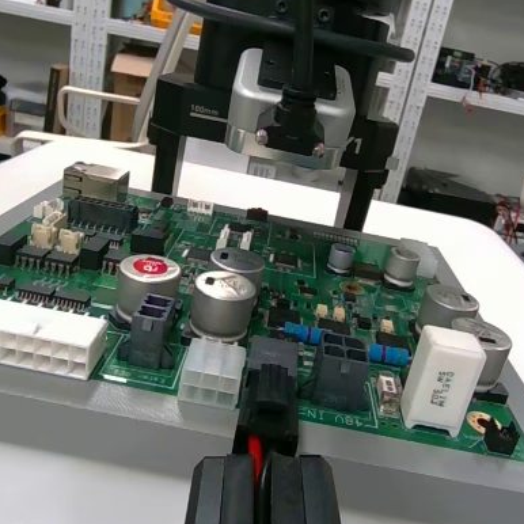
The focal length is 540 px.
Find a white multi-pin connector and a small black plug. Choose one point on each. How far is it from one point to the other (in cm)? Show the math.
White multi-pin connector: at (29, 345), depth ≈ 13.0 cm
Small black plug: at (272, 399), depth ≈ 11.5 cm
Difference in the image plane ≈ 6.0 cm
Depth difference = 13.0 - 11.5 = 1.5 cm
Straight-line distance = sqrt(difference in the image plane^2 + depth difference^2) = sqrt(6.0^2 + 1.5^2) = 6.2 cm
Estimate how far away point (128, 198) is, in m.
0.252
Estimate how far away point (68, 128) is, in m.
2.465
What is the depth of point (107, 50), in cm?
240.5
